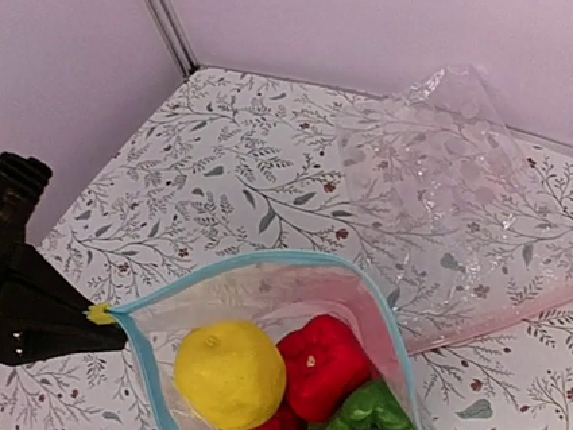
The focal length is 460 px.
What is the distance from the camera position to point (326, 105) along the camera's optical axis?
0.671 meters

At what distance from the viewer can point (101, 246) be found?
62.4 centimetres

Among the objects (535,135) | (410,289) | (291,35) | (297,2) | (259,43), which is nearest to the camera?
(410,289)

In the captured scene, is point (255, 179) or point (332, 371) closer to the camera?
point (332, 371)

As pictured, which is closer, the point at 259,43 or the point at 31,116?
the point at 31,116

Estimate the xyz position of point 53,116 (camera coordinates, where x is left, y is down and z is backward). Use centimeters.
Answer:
(38.4, -16.5, -68.1)

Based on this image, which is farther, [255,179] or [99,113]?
[99,113]

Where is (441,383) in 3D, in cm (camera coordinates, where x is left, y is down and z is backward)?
(-14.5, 15.8, -39.4)

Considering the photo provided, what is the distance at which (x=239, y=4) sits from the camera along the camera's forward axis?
0.683m

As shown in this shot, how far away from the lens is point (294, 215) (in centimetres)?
56.3

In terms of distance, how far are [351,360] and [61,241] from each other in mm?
531

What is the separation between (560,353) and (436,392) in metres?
0.130

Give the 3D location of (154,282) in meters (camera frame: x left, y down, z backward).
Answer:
(0.167, 0.083, -0.560)

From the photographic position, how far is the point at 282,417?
308mm

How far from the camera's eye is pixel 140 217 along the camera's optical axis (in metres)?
0.637

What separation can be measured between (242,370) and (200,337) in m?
0.035

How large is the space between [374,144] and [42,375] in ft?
1.756

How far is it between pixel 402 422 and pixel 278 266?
0.132 meters

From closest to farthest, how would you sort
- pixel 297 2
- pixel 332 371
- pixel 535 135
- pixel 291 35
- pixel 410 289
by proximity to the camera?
pixel 332 371 < pixel 410 289 < pixel 535 135 < pixel 297 2 < pixel 291 35

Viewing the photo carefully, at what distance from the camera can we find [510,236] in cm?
46.4

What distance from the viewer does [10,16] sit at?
559mm

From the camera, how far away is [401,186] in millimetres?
546

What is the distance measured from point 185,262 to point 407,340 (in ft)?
0.946
